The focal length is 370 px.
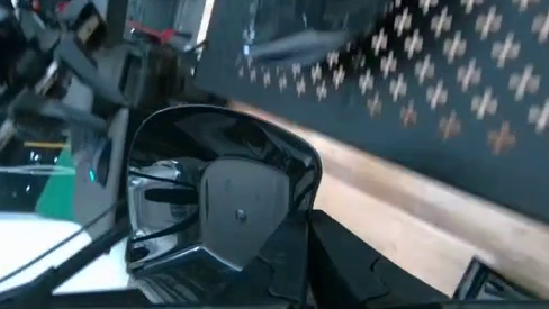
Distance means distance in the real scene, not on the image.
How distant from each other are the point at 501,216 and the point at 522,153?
0.17 m

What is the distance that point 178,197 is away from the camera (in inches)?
5.49

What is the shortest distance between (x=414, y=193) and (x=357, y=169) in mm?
65

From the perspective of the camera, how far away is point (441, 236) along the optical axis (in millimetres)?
267

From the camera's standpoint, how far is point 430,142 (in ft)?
0.39

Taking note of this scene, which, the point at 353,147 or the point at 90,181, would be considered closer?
the point at 353,147

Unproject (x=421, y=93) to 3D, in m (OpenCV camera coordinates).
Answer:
(0.050, -0.021, 0.124)

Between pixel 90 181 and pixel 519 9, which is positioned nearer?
pixel 519 9

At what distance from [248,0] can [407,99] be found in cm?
14.9

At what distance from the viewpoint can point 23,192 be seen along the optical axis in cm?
306.8

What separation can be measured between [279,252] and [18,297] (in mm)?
579

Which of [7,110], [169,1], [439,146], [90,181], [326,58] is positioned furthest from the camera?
[169,1]

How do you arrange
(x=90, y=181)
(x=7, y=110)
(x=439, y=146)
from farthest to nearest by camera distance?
(x=90, y=181) → (x=7, y=110) → (x=439, y=146)

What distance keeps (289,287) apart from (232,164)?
0.244 feet

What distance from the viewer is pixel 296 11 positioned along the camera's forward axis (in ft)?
0.49

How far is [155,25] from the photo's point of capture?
11.653 ft

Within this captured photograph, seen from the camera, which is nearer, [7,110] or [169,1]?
[7,110]

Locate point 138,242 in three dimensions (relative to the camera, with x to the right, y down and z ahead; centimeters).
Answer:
(-5.3, 3.4, 14.1)

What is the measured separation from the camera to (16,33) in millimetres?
330

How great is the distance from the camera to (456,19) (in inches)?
4.60

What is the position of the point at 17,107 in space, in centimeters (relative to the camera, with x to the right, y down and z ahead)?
(-23.1, -4.2, 32.7)

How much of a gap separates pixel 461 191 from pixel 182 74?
1.645 ft

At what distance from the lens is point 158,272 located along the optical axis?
0.13 meters
